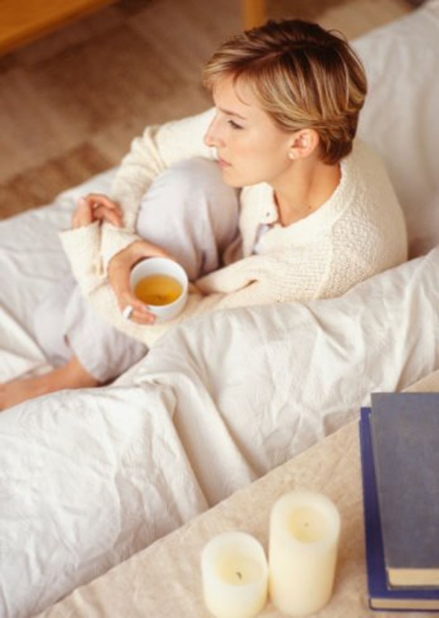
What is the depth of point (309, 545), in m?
1.434
